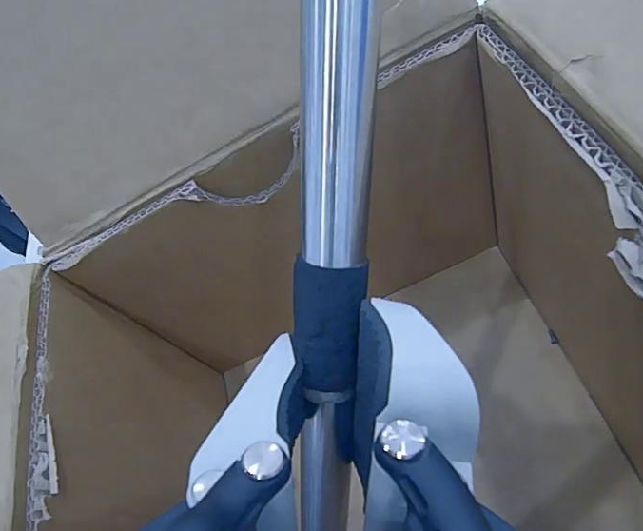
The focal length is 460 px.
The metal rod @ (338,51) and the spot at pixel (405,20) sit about 131 mm from each other.
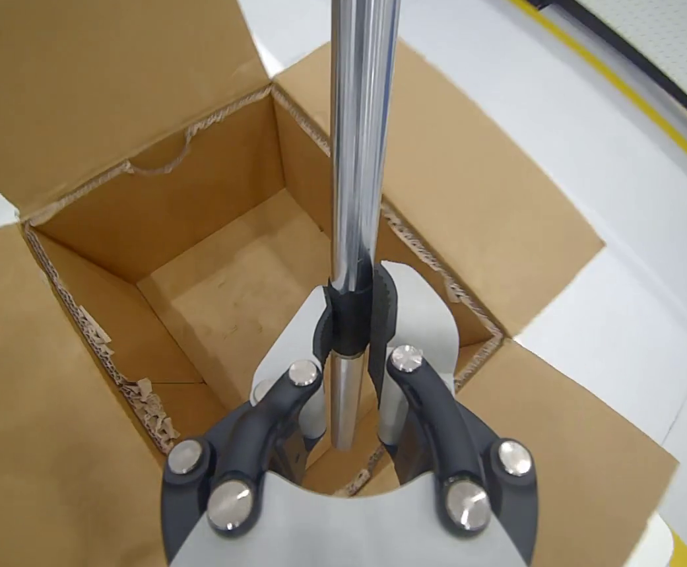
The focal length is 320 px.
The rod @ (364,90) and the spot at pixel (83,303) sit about 256 mm from each other.
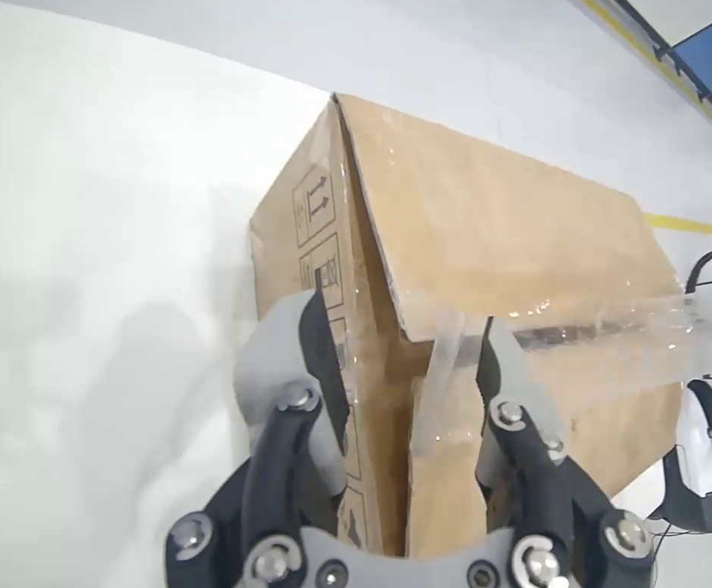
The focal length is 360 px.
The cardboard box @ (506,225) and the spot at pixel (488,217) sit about 14 mm from each other.
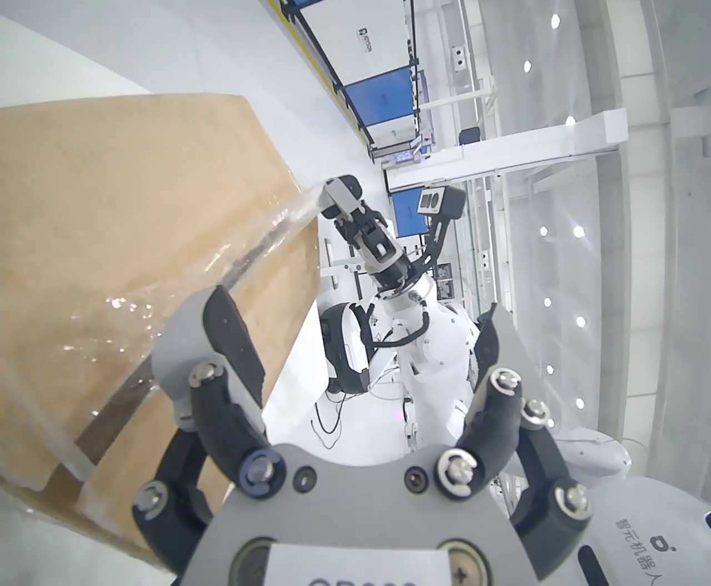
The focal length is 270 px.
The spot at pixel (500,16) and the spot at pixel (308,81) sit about 5008 mm from each other.
